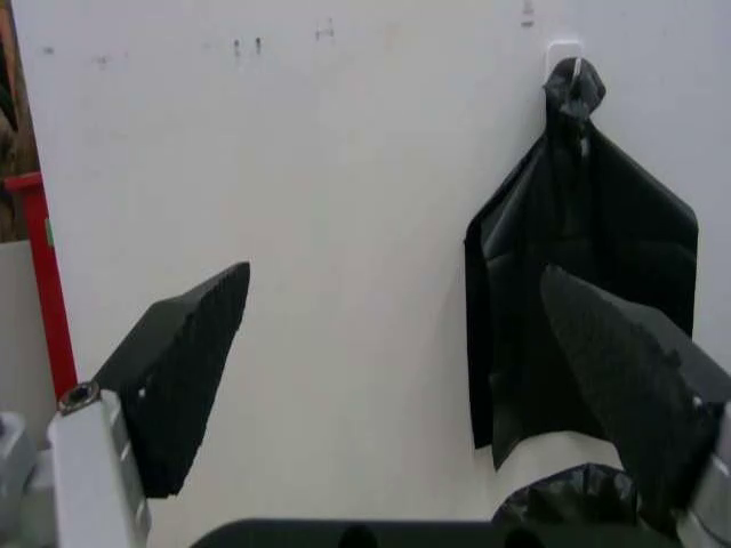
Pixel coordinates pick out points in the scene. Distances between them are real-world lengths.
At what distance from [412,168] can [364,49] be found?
143 mm

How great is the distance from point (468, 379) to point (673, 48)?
45.9cm

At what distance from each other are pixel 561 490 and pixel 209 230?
52.3 centimetres

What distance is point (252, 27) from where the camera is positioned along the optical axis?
1.705ft

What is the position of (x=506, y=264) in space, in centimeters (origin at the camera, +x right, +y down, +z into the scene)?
(19.6, -1.3, 50.9)

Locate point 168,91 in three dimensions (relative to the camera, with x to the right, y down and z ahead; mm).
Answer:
(-283, -201, 531)

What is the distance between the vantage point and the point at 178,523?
2.046 ft

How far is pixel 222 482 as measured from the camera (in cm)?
61.3

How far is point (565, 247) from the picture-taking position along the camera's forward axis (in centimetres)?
54.1

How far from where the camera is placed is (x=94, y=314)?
0.574m

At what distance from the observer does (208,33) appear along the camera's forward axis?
521 millimetres

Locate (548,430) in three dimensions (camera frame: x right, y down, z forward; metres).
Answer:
(0.298, 0.187, 0.595)

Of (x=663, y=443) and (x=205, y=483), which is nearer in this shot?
(x=663, y=443)

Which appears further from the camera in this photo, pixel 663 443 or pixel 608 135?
pixel 608 135

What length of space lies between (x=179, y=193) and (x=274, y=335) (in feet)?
0.699

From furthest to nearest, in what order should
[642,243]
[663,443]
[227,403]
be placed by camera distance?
1. [227,403]
2. [642,243]
3. [663,443]

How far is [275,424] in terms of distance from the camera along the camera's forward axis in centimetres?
59.9

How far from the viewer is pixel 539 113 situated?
535 mm

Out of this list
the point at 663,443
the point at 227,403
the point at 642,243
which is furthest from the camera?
the point at 227,403

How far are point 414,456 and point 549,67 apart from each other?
1.599 feet

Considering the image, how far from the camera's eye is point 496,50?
52.3 cm

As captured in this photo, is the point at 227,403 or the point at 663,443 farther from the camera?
the point at 227,403

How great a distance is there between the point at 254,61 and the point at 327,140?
133 millimetres
